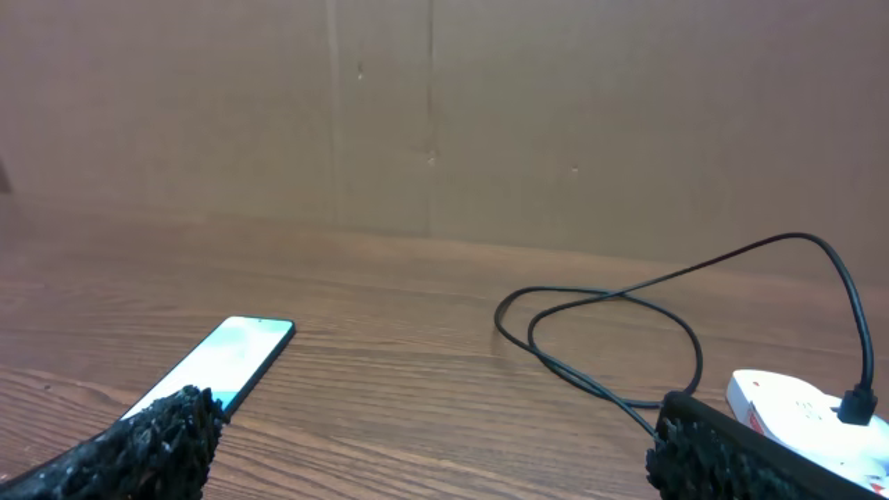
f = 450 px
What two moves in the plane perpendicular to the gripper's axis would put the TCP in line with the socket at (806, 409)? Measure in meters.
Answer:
right: 0.226 meters / down: 0.134 meters
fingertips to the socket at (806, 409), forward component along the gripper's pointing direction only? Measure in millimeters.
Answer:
approximately 140 millimeters
